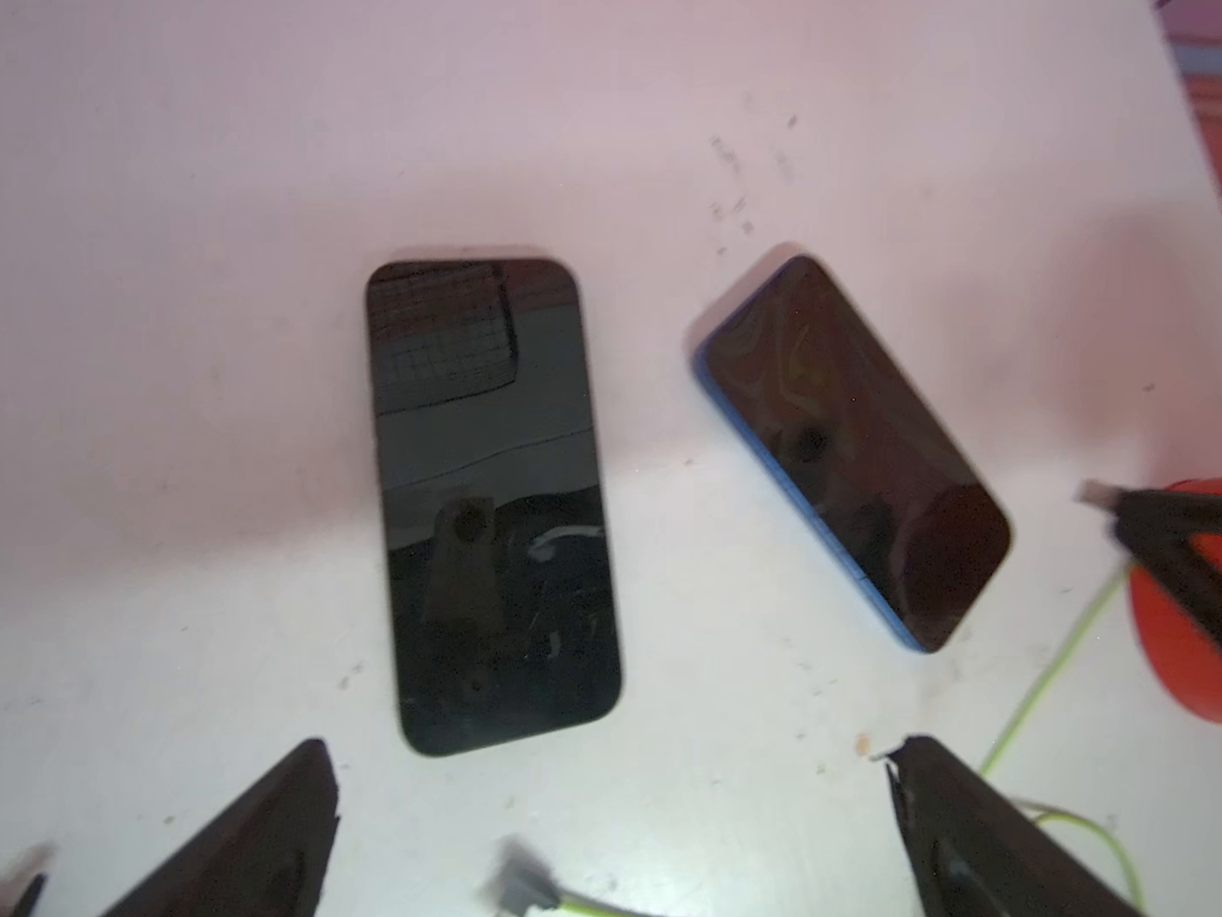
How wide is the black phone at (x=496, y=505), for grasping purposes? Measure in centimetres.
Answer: 7.2 cm.
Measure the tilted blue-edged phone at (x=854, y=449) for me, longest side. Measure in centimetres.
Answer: 14.9 cm.
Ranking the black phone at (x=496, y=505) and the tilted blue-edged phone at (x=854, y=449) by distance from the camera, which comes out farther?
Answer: The tilted blue-edged phone.
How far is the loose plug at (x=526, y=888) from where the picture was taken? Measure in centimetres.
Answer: 18.1 cm.
